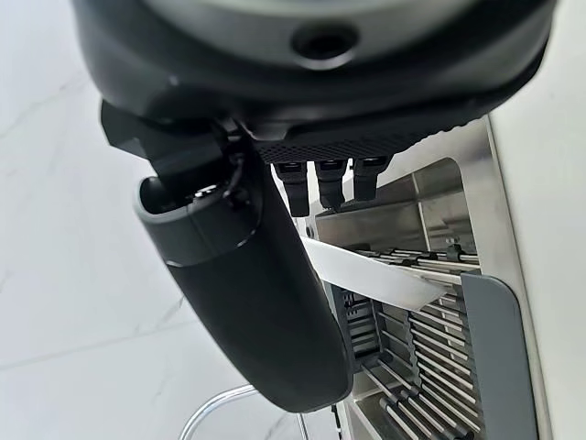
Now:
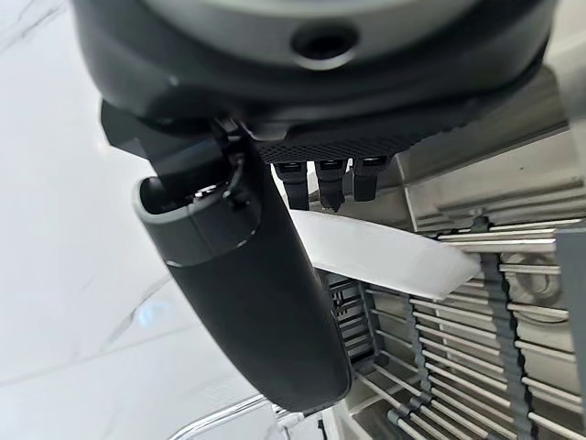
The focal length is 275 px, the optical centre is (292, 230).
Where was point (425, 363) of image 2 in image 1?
[417, 362]
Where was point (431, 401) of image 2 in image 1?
[418, 395]
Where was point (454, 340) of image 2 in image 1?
[438, 345]
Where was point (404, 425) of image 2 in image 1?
[391, 412]
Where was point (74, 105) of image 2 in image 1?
hidden
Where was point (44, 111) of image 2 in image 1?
hidden
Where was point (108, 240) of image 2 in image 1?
hidden
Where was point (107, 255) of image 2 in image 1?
hidden
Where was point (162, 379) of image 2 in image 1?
[202, 354]
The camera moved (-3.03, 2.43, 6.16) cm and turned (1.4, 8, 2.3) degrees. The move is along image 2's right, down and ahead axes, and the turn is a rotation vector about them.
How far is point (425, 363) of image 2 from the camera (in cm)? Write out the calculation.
In image 1: (417, 362)
Lens distortion: small
With the camera's turn undone = (417, 362) rotated by (-1.4, -8, -2.3) degrees = (379, 359)
Parallax in x = 379 - 425 = -46 px
Pixels from centre = 379 - 292 = 87 px
Depth = (focal length * move right - pixels from centre * move ahead) / parallax = (275 * (-3.03) - 87 * 6.16) / (-46) = (-833.25 - 535.92) / (-46) = -1369.17 / (-46) = 29.8 cm
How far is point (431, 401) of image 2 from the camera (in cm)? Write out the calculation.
In image 1: (418, 395)
Lens distortion: small
With the camera's turn undone = (418, 395) rotated by (-1.4, -8, -2.3) degrees = (382, 391)
Parallax in x = 382 - 431 = -49 px
Pixels from centre = 382 - 292 = 90 px
Depth = (focal length * move right - pixels from centre * move ahead) / parallax = (275 * (-3.03) - 90 * 6.16) / (-49) = (-833.25 - 554.4) / (-49) = -1387.65 / (-49) = 28.3 cm
